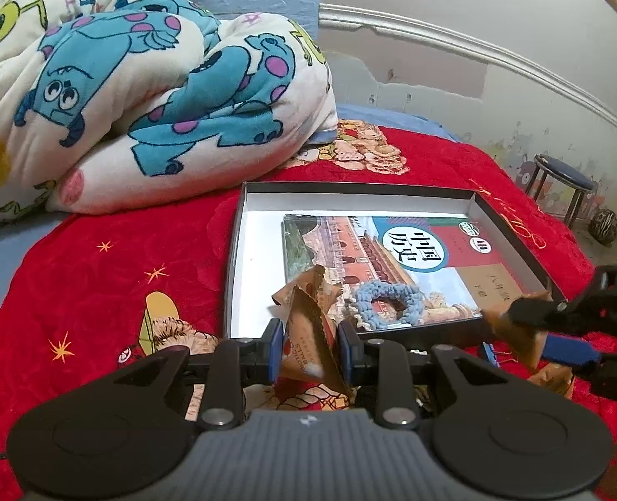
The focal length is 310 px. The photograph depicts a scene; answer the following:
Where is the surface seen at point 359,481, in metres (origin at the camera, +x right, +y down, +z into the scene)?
(0.009, 0.039, 0.041)

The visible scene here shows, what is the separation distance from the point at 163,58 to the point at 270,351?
1.332 feet

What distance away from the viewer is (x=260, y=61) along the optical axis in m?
0.355

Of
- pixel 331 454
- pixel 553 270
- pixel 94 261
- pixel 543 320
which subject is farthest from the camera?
pixel 553 270

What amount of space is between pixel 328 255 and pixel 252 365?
8.86 inches

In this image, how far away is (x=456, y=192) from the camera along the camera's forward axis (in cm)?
39.2

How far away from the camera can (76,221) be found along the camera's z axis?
332 millimetres

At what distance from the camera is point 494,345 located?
236 mm

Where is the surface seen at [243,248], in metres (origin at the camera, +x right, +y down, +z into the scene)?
(-0.066, -0.003, 0.313)

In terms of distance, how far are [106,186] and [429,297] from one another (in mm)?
401

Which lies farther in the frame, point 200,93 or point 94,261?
point 200,93

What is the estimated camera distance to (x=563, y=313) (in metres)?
0.121

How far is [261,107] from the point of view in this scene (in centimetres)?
36.8

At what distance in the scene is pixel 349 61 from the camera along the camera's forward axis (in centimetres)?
98.7

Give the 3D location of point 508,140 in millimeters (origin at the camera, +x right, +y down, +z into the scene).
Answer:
(943, -522, 1183)

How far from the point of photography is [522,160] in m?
1.246

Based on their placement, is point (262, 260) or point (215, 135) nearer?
point (262, 260)

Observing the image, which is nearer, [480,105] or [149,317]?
[149,317]

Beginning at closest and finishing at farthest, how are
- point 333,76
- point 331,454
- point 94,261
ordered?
point 331,454 < point 94,261 < point 333,76

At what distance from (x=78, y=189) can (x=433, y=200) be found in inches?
18.95

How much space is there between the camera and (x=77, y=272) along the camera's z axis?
260 mm

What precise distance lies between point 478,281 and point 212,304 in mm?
270

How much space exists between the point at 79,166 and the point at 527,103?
1.625 metres
